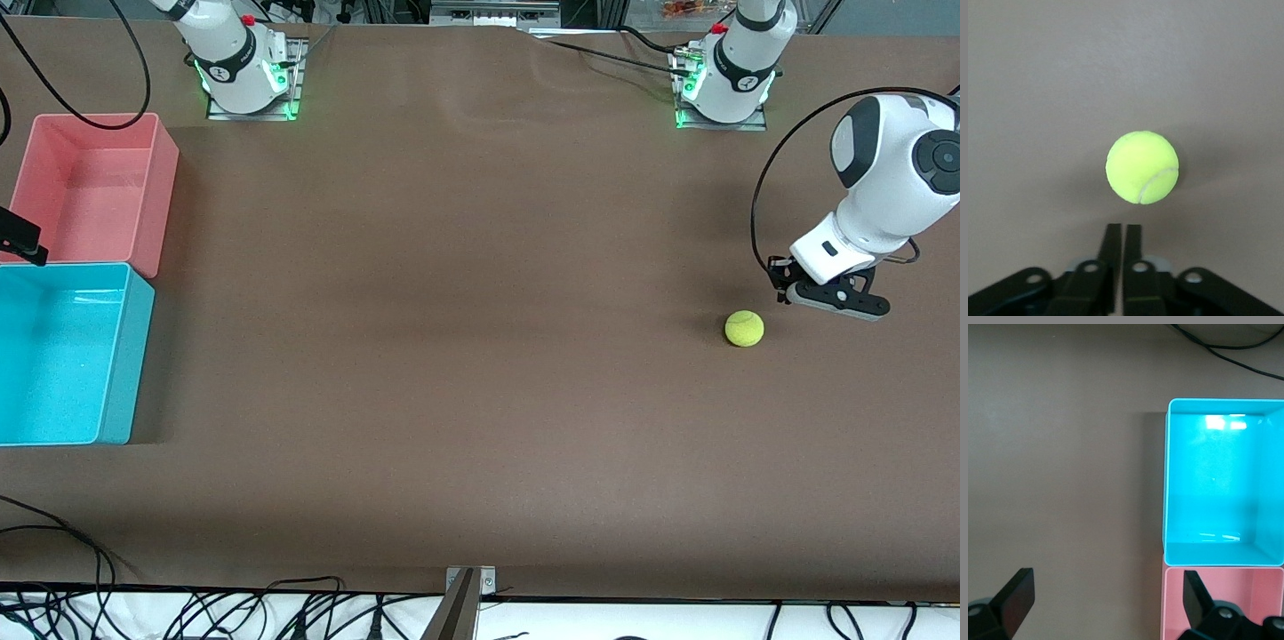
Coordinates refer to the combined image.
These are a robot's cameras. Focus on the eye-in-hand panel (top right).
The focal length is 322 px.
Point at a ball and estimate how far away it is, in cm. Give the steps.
Position in the image: (1141, 168)
Edge pixels: (1105, 167), (1179, 167)
Apparent size = 1179 - 1105 = 74 px
Real size ≈ 6.5 cm
Distance from the camera = focal length · real size / apparent size = 322 · 6.5 / 74 = 28.3 cm
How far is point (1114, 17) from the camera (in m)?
0.317
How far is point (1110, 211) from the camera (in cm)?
32.7
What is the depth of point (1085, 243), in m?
0.328
